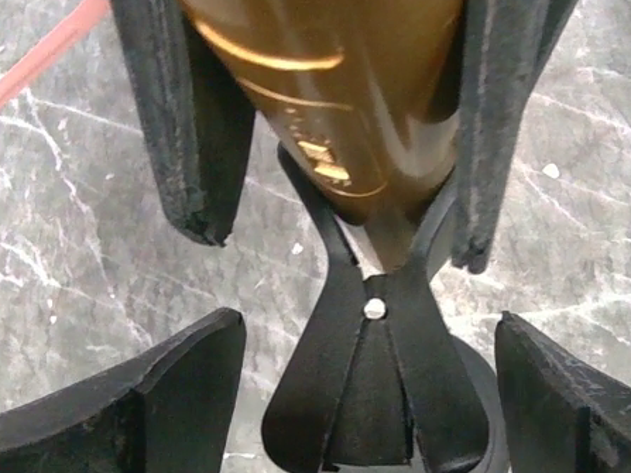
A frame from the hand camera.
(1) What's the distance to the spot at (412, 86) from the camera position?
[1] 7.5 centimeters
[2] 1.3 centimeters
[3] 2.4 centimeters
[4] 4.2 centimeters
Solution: [1]
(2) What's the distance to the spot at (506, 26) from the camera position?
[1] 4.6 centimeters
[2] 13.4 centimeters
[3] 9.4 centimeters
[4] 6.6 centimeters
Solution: [4]
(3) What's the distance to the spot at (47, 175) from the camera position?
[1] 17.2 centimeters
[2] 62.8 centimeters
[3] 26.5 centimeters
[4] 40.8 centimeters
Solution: [4]
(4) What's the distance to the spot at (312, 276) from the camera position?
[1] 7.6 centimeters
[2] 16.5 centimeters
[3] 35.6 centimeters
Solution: [3]
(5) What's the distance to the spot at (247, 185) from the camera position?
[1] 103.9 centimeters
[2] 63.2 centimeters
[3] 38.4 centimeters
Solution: [3]
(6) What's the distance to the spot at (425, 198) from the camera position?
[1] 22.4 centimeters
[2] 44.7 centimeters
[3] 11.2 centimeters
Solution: [3]
